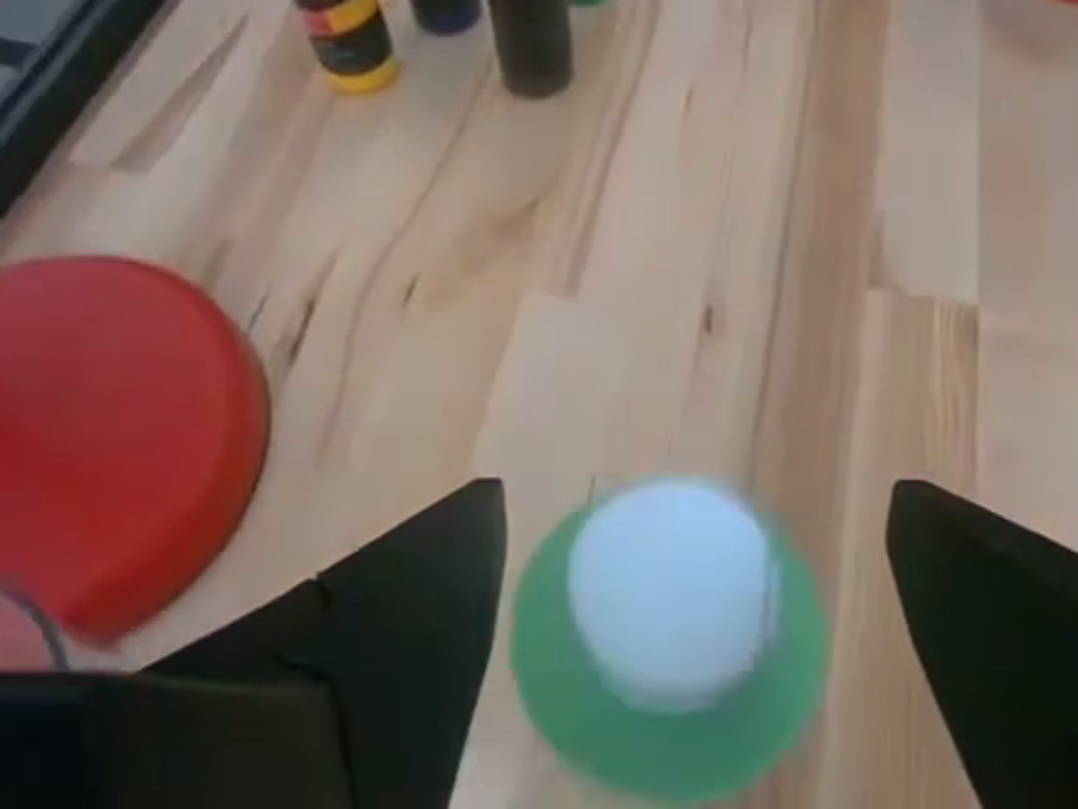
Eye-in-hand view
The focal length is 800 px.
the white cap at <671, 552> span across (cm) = 2.6
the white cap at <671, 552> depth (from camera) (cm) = 10.1
